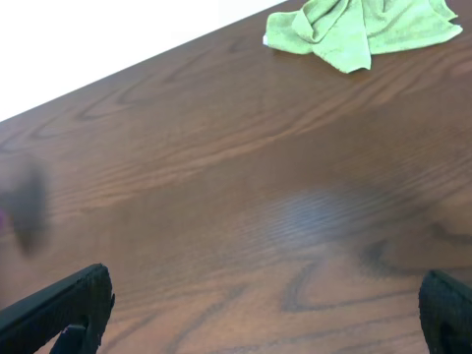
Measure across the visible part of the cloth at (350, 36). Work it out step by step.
Actual size ≈ 28.9 cm
Opposite edges: (265, 36), (454, 36)
Size in the image = 454 - 265 = 189 px
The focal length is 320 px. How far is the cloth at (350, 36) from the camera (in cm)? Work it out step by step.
Distance = focal length * actual size / size in the image = 320 * 28.9 / 189 = 48.9 cm
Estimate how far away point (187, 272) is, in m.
0.383
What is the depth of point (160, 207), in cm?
44.8
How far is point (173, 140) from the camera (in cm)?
51.7
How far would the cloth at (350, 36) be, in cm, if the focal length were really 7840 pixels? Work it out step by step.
Distance = focal length * actual size / size in the image = 7840 * 28.9 / 189 = 1198.8 cm
